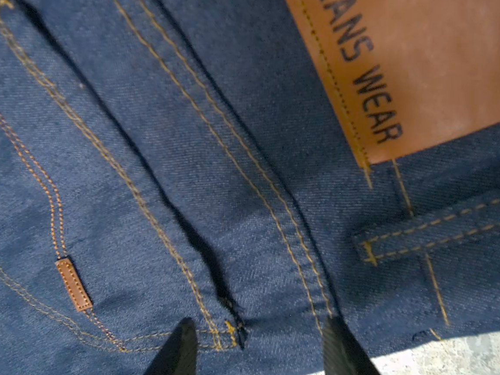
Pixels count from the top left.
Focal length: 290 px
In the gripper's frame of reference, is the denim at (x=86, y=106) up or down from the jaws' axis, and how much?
Up: 6 cm
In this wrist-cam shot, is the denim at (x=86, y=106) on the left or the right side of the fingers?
Left
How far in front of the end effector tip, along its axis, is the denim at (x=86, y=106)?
4 cm
